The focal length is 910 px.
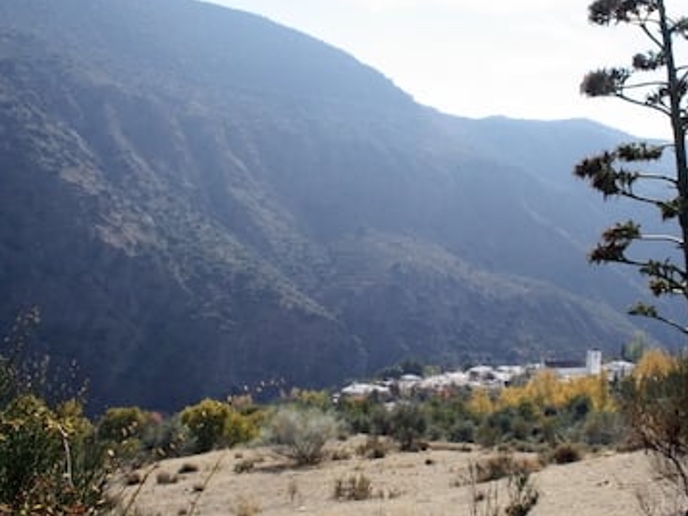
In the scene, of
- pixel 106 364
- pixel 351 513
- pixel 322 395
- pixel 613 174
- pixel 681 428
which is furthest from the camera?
pixel 106 364

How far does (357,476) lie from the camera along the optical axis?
19438 mm

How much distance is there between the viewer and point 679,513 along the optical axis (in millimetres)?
11612

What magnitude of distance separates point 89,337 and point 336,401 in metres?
36.3

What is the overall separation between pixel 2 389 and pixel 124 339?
69.2 metres

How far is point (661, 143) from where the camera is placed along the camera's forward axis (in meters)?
6.54

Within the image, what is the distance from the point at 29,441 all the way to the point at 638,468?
13.0 m

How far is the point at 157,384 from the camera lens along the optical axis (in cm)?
7221

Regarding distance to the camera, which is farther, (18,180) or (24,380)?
(18,180)

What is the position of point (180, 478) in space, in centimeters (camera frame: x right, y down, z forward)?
(-365, 494, 2076)

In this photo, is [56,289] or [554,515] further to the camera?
[56,289]

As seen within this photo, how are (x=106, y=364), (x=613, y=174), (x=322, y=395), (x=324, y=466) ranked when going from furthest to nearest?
(x=106, y=364) > (x=322, y=395) > (x=324, y=466) > (x=613, y=174)

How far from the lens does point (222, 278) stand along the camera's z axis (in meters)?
80.9

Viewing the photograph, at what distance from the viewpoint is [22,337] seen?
698 cm

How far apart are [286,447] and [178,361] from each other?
50.8 m

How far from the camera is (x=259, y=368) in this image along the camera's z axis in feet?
248

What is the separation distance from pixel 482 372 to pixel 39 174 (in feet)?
137

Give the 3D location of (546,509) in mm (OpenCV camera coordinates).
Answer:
(3110, 3865, 13842)

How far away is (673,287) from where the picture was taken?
244 inches

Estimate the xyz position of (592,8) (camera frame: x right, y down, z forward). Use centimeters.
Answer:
(188, -189, 672)

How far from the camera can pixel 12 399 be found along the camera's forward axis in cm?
698

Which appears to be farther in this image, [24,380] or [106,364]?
[106,364]

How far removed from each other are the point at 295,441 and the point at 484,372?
52116 mm
